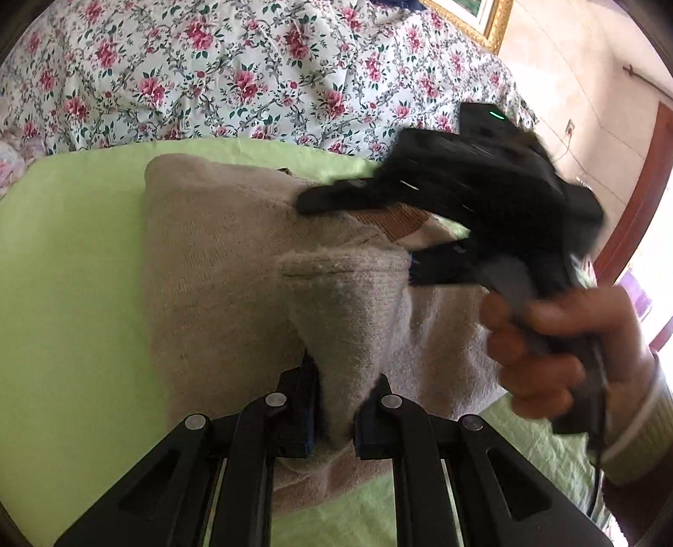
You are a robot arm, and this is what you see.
| distance from camera to the floral quilt at pixel (253, 65) | 11 inches |
| camera range to the point at (322, 63) | 12 inches |
| straight-line distance the floral quilt at pixel (253, 65) to the point at (465, 96) | 19 inches |
| the point at (158, 93) vs the point at (465, 96) nearer camera | The point at (158, 93) |
| point-to-point distance the point at (322, 63)–the point at (158, 93) | 10 inches |
